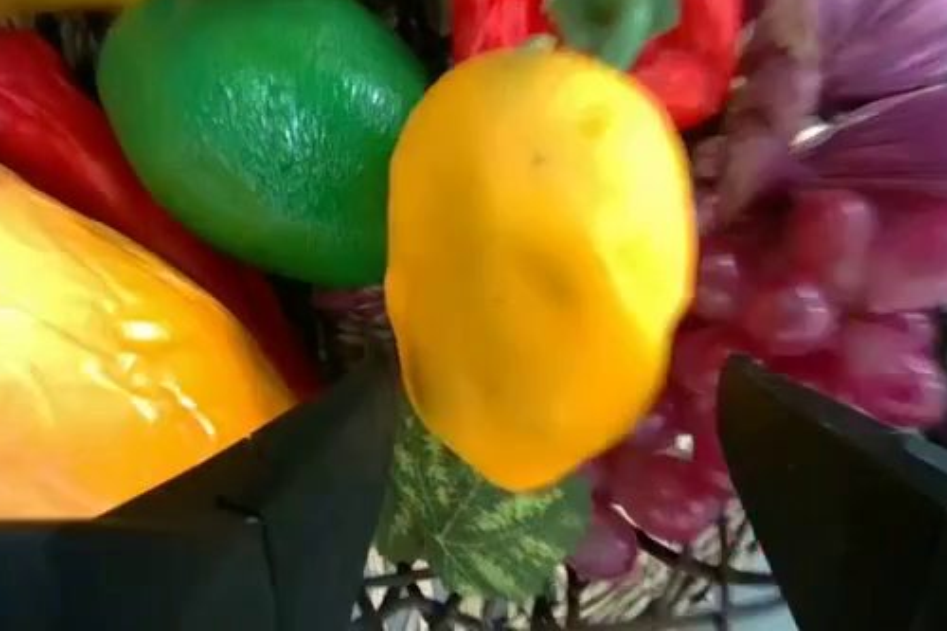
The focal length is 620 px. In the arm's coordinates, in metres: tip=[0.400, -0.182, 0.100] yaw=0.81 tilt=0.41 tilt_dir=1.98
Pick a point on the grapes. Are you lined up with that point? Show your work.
Grapes: at (800, 290)
Where the gripper would land: (569, 390)
Gap right in the image ≈ 0.048 m
Gap up in the image ≈ 0.018 m
Image right, in the arm's axes = (cos(yaw), sin(yaw)) = (cos(0.81), sin(0.81)) = (0.689, 0.724)
Image up, in the arm's axes = (-sin(yaw), cos(yaw)) = (-0.724, 0.689)
Move = gap right · image right + gap up · image up = 0.048 · (0.689, 0.724) + 0.018 · (-0.724, 0.689) = (0.020, 0.047) m
New position = tip + move = (0.400, -0.182) + (0.020, 0.047) = (0.420, -0.135) m
Distance to move = √(0.020² + 0.047²) = 0.051 m
Lined up (within 0.02 m)? 0.051 ≥ 0.02, so no
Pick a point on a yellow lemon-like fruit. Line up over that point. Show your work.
Yellow lemon-like fruit: at (535, 260)
Where the gripper would land: (569, 390)
Gap right in the image ≈ -0.009 m
Gap up in the image ≈ 0.022 m
Image right, in the arm's axes = (cos(yaw), sin(yaw)) = (cos(0.81), sin(0.81)) = (0.689, 0.724)
Image up, in the arm's axes = (-sin(yaw), cos(yaw)) = (-0.724, 0.689)
Move = gap right · image right + gap up · image up = -0.009 · (0.689, 0.724) + 0.022 · (-0.724, 0.689) = (-0.022, 0.009) m
New position = tip + move = (0.400, -0.182) + (-0.022, 0.009) = (0.378, -0.173) m
Distance to move = √((-0.022)² + 0.009²) = 0.024 m
Already lined up (within 0.02 m)? 0.024 ≥ 0.02, so no
